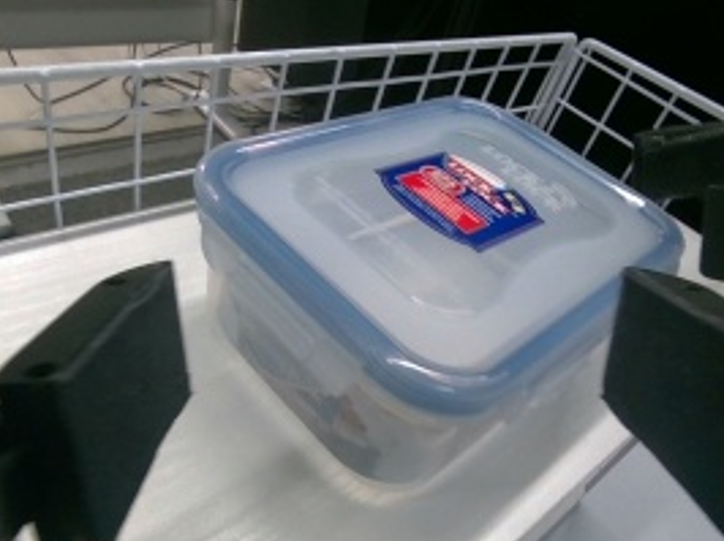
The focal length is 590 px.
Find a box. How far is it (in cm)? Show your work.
Pixel: (423, 240)
Edges: (250, 140), (561, 382)
Size in pixels = √((561 - 250)² + (382 - 140)²) = 394 px
Real size ≈ 9.9 cm
Depth = focal length · real size / size in pixels = 590 · 9.9 / 394 = 14.8 cm
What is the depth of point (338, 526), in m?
0.14
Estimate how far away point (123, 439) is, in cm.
8.9
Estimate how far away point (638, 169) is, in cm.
20.4
